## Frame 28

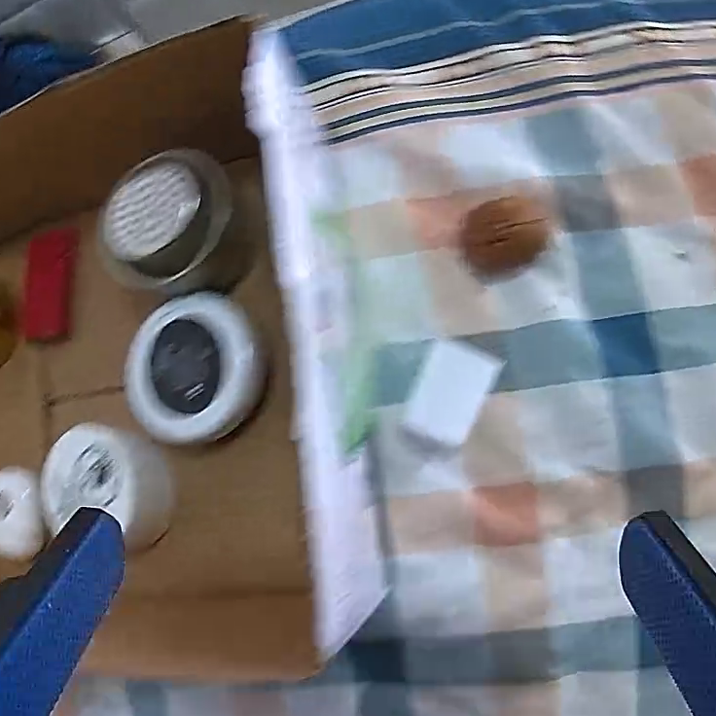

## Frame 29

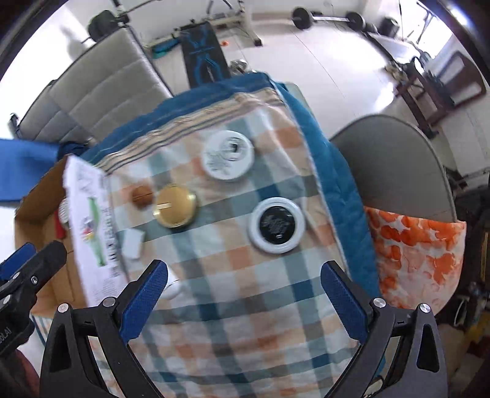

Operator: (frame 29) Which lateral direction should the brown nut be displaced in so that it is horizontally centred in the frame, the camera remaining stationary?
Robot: right
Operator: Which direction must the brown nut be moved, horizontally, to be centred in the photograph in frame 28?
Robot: left
